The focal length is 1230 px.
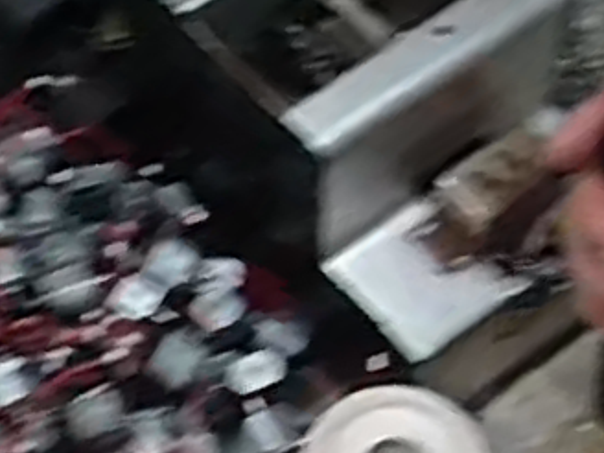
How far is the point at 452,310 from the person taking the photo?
18.06 inches

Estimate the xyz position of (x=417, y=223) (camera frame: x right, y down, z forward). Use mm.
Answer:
(43, -1, 466)

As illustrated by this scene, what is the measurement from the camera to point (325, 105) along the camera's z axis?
1.373ft

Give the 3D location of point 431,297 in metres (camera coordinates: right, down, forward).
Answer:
(0.048, 0.026, 0.458)

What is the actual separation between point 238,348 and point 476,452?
10.8 centimetres

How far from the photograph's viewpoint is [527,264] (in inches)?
18.38

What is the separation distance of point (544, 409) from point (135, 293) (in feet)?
0.566

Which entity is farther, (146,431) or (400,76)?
(146,431)

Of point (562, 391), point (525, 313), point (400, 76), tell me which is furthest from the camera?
point (562, 391)

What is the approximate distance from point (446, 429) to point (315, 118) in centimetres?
12.1

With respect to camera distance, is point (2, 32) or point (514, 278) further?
point (2, 32)

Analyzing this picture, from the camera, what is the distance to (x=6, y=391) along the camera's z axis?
1.477ft

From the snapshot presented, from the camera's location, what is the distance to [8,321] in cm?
48.3

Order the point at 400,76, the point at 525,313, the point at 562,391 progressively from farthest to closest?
the point at 562,391, the point at 525,313, the point at 400,76

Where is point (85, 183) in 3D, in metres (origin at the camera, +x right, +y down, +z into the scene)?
(-0.090, -0.018, 0.505)

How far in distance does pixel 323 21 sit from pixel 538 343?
0.155 meters

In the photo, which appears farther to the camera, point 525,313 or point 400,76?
point 525,313

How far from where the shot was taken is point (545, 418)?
0.508 meters

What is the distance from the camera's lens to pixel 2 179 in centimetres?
51.5

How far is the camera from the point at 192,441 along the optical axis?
0.472 m

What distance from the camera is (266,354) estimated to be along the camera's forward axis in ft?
1.572

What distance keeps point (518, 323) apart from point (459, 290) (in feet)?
0.119

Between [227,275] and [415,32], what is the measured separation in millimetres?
133
